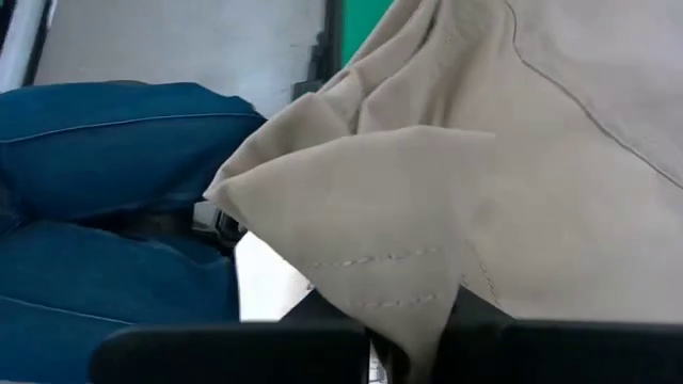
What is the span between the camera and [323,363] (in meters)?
0.034

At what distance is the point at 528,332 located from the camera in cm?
3.4

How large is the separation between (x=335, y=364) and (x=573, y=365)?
0.024m

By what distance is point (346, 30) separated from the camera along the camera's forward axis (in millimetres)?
314

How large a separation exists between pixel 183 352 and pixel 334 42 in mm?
321

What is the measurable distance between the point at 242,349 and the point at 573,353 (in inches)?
1.30

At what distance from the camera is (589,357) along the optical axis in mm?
34

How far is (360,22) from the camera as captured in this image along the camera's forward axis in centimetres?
31.2

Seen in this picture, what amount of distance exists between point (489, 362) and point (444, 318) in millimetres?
16

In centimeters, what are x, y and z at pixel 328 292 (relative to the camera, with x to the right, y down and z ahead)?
(-0.3, 1.9, 6.5)

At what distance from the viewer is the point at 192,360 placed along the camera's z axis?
0.112 feet

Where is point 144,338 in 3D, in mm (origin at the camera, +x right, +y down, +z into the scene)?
(-20, 14, 33)

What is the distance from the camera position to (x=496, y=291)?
0.186 m

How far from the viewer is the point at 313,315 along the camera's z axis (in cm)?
5.8

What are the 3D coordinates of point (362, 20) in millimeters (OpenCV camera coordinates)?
(16, -157, 312)

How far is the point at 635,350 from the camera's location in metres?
0.034
